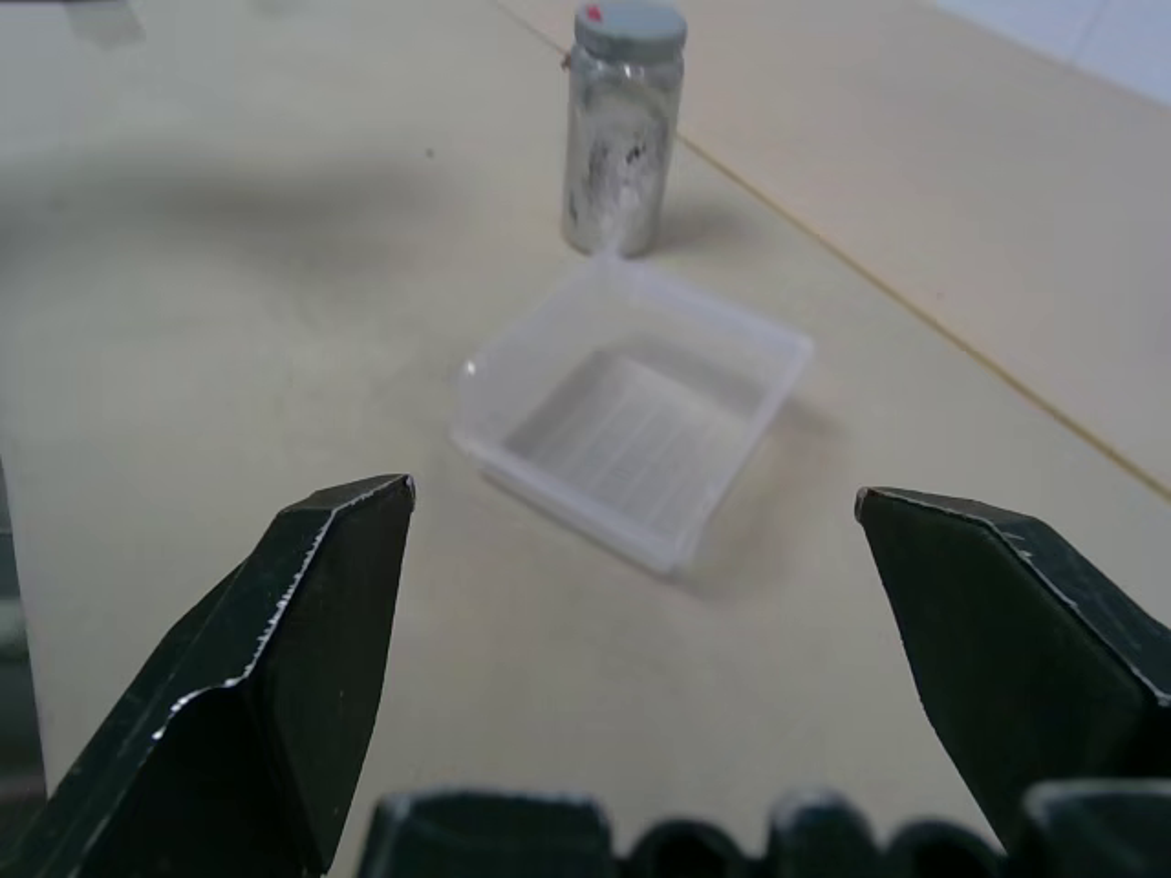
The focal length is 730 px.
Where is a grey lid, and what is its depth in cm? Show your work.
Position in the image: (635, 32)
Edge pixels: (575, 31), (685, 31)
Apparent span = 685 − 575 = 110 px
Actual span ≈ 4.7 cm
Distance from the camera = focal length × actual span ÷ apparent span = 730 × 4.7 ÷ 110 = 31.2 cm
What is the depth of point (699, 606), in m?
0.24
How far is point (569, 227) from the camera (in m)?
0.37
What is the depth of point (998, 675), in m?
0.07
